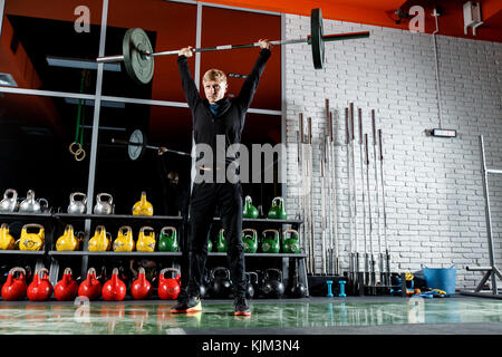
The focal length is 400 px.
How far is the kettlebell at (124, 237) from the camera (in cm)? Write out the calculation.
Endpoints: (124, 225), (124, 252)
Physical size ≈ 26.4 cm
Apparent size = 252 - 225 = 27 px
Distance = focal length * physical size / apparent size = 400 * 26.4 / 27 = 391.1 cm
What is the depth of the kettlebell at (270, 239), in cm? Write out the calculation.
Endpoints: (270, 229), (270, 253)
Physical size ≈ 26.4 cm
Apparent size = 253 - 229 = 24 px
Distance = focal length * physical size / apparent size = 400 * 26.4 / 24 = 440.0 cm
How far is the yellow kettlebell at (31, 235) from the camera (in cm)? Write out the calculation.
Endpoints: (31, 223), (31, 251)
Physical size ≈ 26.8 cm
Apparent size = 251 - 223 = 28 px
Distance = focal length * physical size / apparent size = 400 * 26.8 / 28 = 382.9 cm
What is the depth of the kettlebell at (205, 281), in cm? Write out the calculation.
Endpoints: (206, 268), (202, 297)
Physical size ≈ 30.0 cm
Apparent size = sqrt((206 - 202)^2 + (297 - 268)^2) = 29 px
Distance = focal length * physical size / apparent size = 400 * 30.0 / 29 = 413.8 cm
